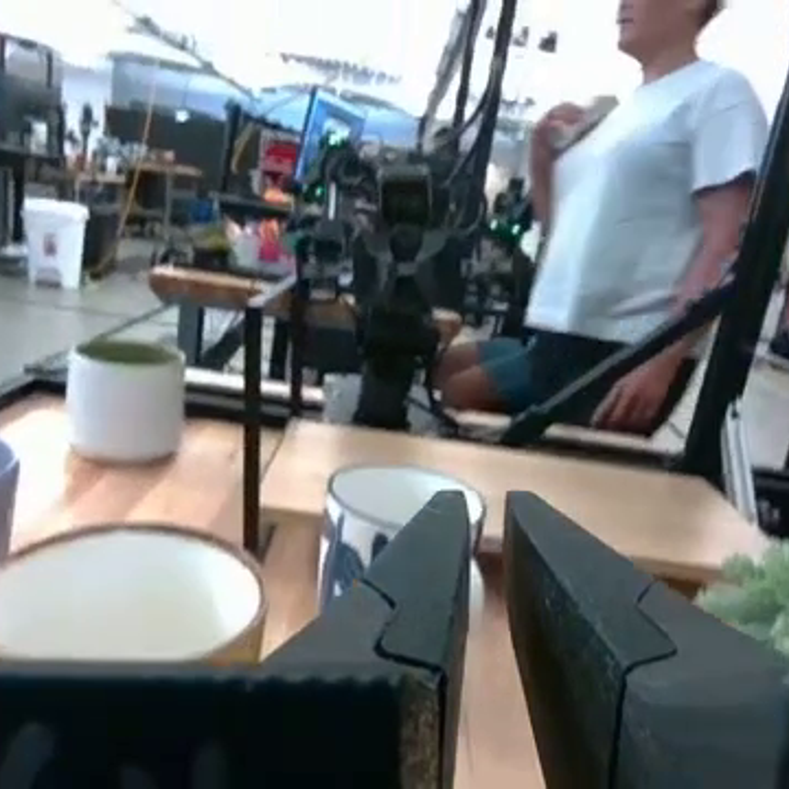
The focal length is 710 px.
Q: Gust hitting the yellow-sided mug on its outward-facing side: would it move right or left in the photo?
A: Right.
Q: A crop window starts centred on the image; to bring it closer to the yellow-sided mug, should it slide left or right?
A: Left.
